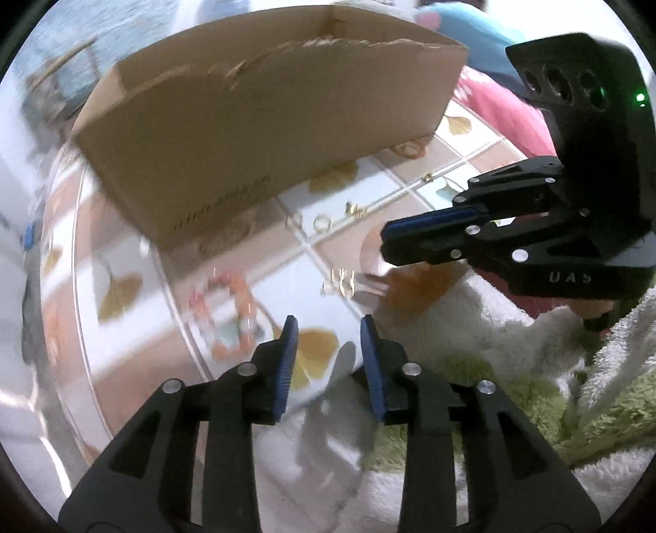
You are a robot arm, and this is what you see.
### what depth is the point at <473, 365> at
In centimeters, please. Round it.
14 centimeters

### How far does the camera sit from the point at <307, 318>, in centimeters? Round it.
16 centimeters

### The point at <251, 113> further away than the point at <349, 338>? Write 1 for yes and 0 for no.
0

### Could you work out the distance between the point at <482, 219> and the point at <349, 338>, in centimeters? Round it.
10 centimeters

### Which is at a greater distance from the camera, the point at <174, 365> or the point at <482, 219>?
the point at <174, 365>

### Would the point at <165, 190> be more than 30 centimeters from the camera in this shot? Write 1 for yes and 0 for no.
0

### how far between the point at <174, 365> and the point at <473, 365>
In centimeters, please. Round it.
20 centimeters

